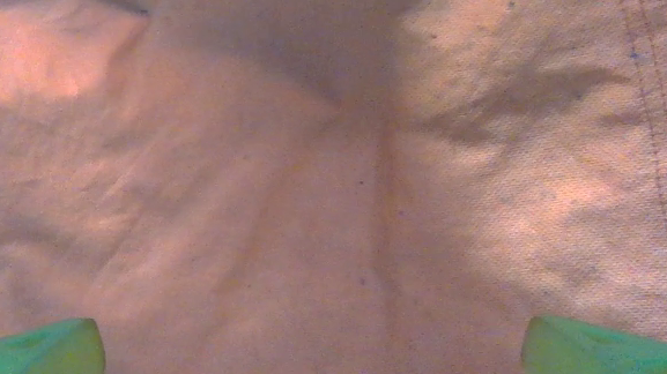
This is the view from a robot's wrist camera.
The fingertips would come level with the cloth at <311, 140> after a forward move of 126 millimetres.
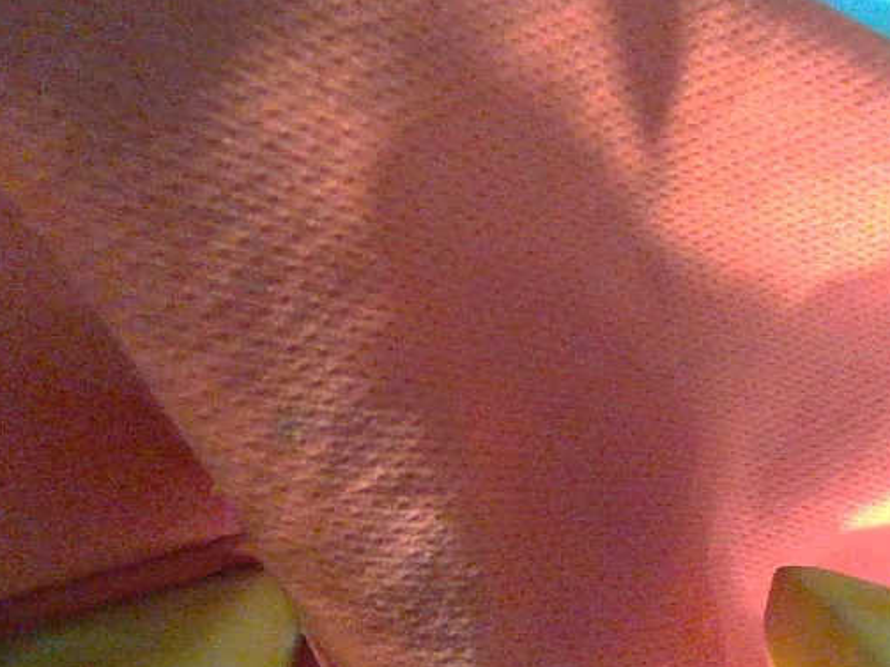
The fingertips would come level with the cloth at <572, 287> after a forward move of 10 millimetres.
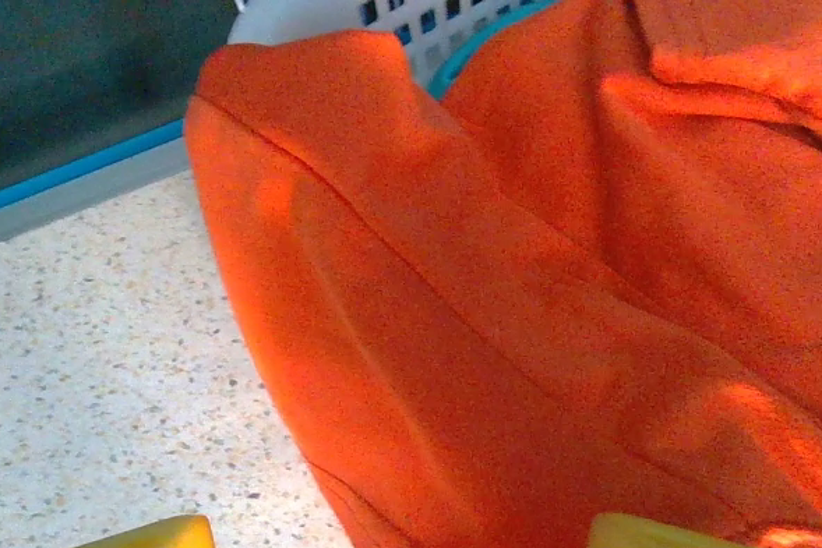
The fingertips would come level with the white basket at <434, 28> after a forward move of 151 millimetres.
